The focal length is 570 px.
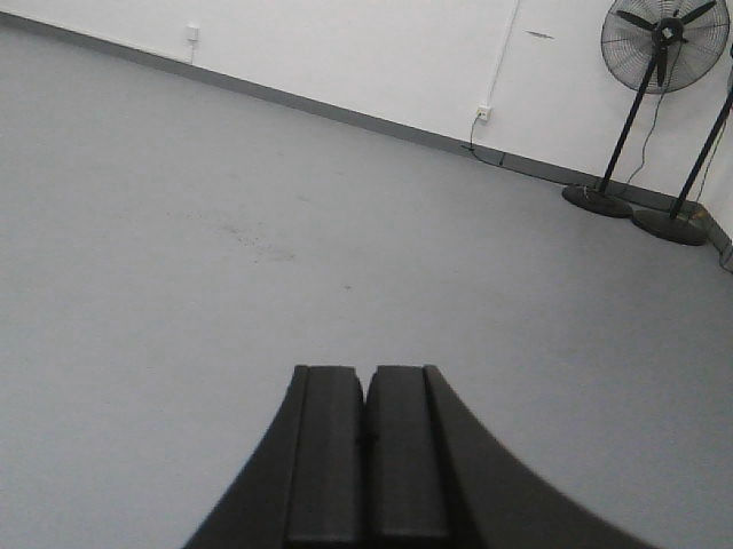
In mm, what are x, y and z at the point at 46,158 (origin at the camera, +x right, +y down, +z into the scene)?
(-1330, -420, 2426)

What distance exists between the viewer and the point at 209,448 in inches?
49.75

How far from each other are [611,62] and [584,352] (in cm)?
205.7

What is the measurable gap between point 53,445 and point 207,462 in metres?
0.32

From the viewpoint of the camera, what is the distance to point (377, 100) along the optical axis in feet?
12.48

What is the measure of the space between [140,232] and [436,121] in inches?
90.20

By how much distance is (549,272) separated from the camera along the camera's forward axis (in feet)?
7.94

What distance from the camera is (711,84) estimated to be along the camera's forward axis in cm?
317.4

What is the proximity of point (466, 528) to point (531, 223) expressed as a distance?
2.95 metres

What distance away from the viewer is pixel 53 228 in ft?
6.38

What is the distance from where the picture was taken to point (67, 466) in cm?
115.8

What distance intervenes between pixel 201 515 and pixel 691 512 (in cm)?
114.5

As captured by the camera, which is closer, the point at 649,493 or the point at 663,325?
the point at 649,493

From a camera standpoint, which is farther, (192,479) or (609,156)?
(609,156)

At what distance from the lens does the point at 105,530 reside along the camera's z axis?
105.8 centimetres

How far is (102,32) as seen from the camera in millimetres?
4186

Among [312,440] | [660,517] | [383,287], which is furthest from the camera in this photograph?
[383,287]

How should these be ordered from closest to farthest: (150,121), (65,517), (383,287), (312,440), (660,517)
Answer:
(312,440)
(65,517)
(660,517)
(383,287)
(150,121)

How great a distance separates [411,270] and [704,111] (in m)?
2.23

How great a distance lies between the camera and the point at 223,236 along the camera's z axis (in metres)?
2.13

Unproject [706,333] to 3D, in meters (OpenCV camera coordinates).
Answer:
(1.337, 0.295, 2.210)

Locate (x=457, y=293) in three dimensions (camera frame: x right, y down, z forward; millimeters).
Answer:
(357, 135, 2103)
